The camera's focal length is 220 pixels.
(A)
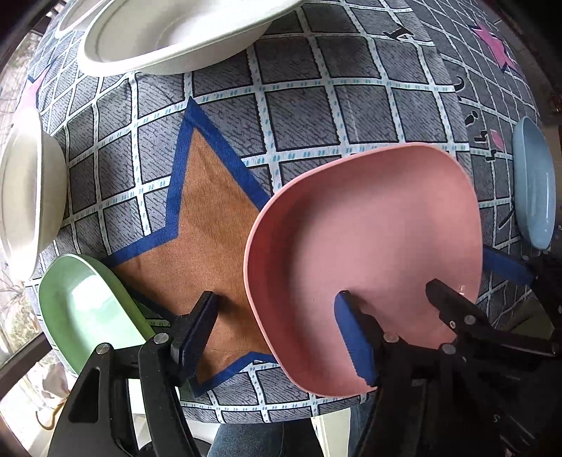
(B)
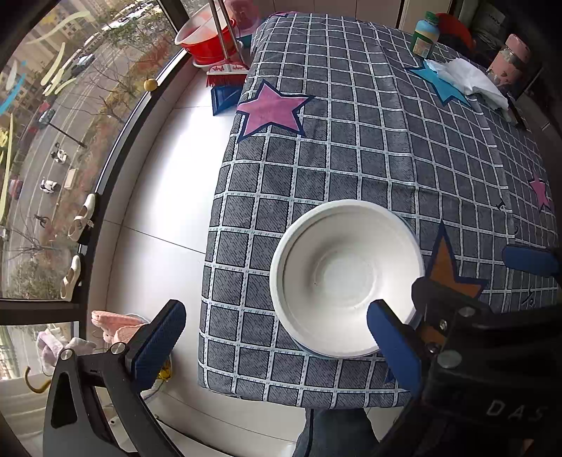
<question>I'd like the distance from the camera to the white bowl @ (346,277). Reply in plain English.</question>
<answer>In camera coordinates, the white bowl @ (346,277) has a depth of 23.0 cm.</answer>
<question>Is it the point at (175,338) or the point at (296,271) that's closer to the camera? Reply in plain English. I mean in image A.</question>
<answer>Of the two, the point at (175,338) and the point at (296,271), the one nearest the camera is the point at (175,338).</answer>
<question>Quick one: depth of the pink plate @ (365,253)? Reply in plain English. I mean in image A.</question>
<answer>Measured from the camera, the pink plate @ (365,253) is 11.6 cm away.</answer>
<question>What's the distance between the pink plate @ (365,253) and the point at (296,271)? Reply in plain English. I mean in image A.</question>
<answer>The straight-line distance between the pink plate @ (365,253) and the point at (296,271) is 4.1 cm.</answer>
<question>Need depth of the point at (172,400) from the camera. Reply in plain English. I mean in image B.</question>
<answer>Measured from the camera, the point at (172,400) is 81.8 cm away.</answer>
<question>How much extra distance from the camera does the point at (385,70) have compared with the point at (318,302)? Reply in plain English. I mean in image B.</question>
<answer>The range offset of the point at (385,70) beyond the point at (318,302) is 4.4 cm.</answer>
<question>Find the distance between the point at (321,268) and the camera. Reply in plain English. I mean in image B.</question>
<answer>The estimated depth of the point at (321,268) from the camera is 23.2 cm.</answer>
